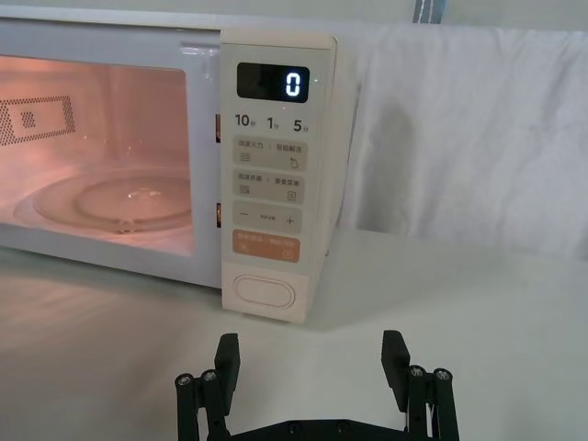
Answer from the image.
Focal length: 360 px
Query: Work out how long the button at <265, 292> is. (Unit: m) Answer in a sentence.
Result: I'd put the button at <265, 292> at 0.056 m.
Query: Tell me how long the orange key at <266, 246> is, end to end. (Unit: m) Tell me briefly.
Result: Somewhere around 0.059 m.
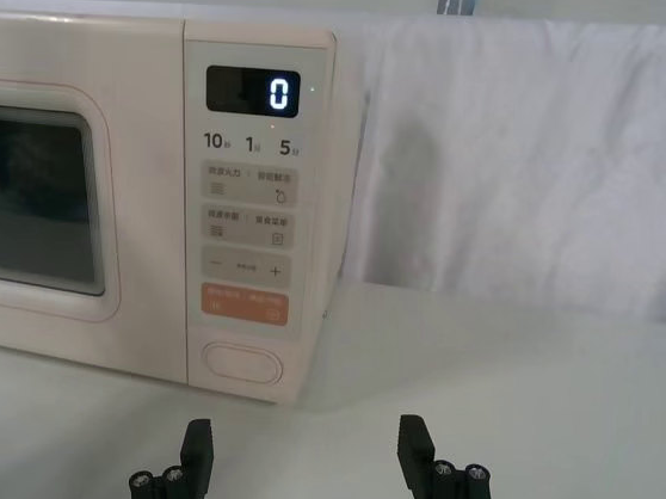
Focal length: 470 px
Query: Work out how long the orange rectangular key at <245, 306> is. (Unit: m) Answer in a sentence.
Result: I'd put the orange rectangular key at <245, 306> at 0.058 m.
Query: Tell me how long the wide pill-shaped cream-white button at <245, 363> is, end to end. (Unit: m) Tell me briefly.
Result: Somewhere around 0.056 m.
